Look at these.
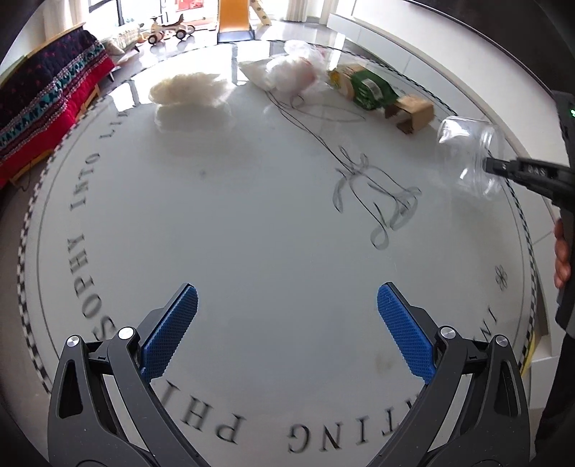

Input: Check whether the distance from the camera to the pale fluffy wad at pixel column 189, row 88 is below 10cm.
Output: no
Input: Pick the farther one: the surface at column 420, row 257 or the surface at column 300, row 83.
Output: surface at column 300, row 83
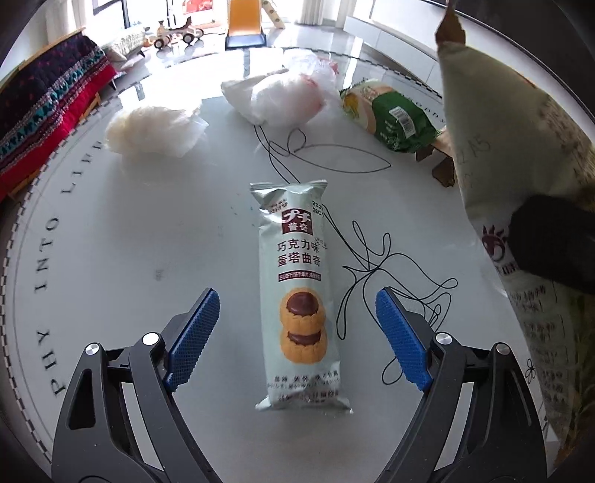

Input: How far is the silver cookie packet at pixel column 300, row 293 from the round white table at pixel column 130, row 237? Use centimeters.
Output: 12.5
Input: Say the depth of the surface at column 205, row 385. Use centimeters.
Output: 9.7
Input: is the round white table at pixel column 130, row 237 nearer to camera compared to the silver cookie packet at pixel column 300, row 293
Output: no
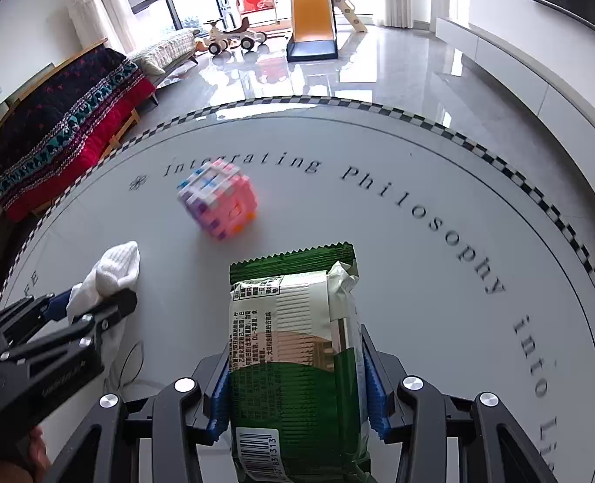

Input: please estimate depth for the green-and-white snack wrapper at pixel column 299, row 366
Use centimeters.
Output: 8.0
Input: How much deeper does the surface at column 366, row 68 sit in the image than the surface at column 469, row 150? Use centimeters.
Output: 117.7
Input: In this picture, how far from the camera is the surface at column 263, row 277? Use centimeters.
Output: 11.1
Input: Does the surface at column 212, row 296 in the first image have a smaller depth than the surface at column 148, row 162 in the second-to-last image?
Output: yes
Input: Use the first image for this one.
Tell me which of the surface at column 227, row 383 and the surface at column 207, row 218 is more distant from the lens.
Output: surface at column 207, row 218
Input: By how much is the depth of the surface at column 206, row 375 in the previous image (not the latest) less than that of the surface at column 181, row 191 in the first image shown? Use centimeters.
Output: 6.2
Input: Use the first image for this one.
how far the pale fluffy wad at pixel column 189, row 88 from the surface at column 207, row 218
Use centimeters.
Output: 15.5
